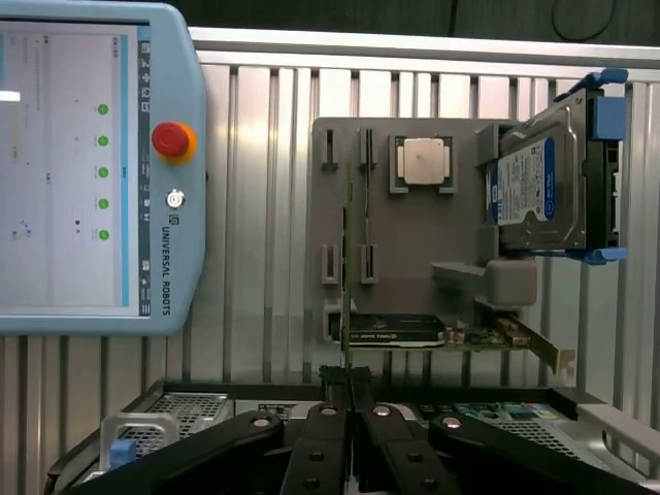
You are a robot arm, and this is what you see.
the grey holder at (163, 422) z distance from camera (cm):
26
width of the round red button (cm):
3
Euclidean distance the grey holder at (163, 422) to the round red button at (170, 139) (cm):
22
